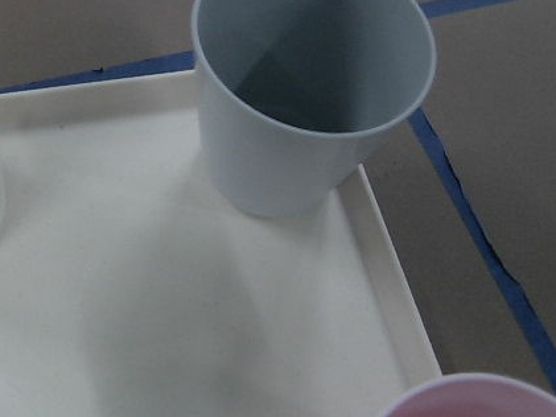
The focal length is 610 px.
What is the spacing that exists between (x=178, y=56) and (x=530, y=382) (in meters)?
0.20

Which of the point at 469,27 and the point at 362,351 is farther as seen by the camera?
the point at 469,27

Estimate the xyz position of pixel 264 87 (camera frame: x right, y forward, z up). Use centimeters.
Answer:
(-0.6, 25.8, 5.1)

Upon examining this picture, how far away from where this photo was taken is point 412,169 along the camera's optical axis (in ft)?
0.91

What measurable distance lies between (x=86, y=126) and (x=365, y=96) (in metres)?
0.12

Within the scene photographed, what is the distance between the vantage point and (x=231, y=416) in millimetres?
219

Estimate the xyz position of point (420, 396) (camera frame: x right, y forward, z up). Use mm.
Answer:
(37, 162, -49)

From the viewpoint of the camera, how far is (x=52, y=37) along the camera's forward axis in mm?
271

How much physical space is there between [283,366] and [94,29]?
0.565 ft

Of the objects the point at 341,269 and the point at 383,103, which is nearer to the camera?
the point at 383,103

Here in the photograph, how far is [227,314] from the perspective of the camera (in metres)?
0.23

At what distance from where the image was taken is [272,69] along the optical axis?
0.819 feet

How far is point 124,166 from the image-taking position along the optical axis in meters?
0.25

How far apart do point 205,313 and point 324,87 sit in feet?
0.33

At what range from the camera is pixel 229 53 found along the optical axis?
0.23 meters

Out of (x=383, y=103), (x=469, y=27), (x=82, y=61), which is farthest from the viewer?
(x=469, y=27)

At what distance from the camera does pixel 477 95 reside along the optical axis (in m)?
0.30

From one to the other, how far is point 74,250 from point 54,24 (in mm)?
112

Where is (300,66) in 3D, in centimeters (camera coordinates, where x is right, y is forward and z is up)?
(0.9, 24.7, 5.7)

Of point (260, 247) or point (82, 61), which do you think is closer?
point (260, 247)

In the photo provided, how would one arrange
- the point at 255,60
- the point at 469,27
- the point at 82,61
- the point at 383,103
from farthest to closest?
the point at 469,27 > the point at 82,61 > the point at 255,60 > the point at 383,103

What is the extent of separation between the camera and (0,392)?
0.21 metres
